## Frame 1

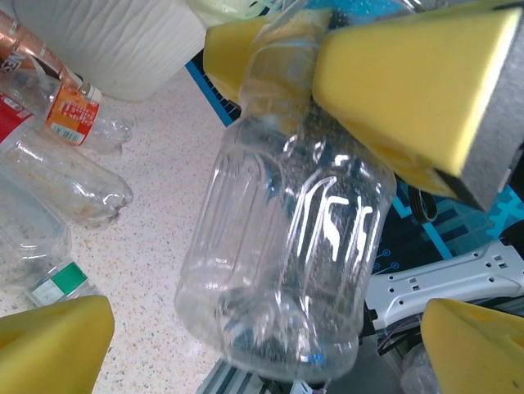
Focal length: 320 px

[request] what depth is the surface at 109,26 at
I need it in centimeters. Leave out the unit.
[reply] 37.8
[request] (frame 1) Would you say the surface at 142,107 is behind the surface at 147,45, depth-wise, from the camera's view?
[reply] Yes
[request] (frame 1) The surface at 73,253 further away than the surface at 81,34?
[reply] No
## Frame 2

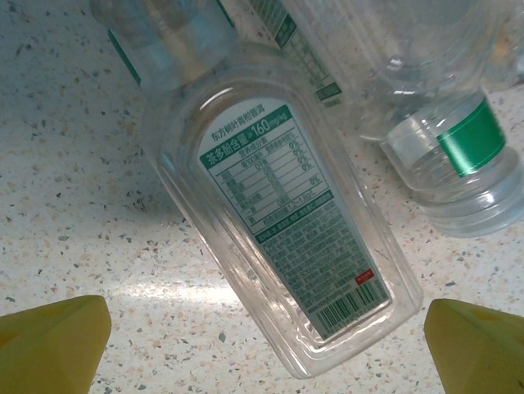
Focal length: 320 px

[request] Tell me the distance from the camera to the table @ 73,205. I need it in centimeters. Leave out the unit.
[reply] 14.4
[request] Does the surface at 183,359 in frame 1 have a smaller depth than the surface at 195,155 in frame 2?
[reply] No
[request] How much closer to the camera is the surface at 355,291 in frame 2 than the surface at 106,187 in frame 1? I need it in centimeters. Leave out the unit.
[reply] 21.8
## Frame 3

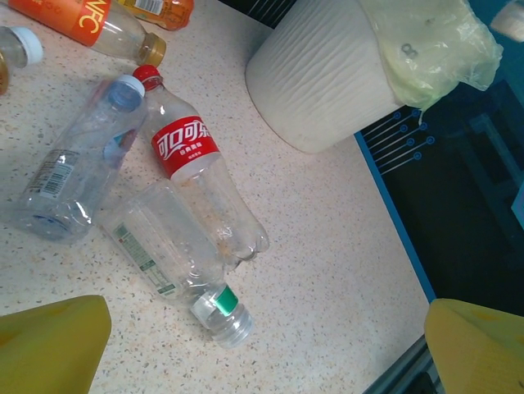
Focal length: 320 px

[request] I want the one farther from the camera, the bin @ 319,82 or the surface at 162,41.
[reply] bin @ 319,82
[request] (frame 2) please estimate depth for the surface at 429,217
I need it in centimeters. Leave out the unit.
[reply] 14.2
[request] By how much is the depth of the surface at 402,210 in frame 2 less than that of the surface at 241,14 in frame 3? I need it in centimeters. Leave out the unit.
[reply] 48.6
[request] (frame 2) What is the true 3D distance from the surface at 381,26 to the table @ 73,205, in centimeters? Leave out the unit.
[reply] 14.4
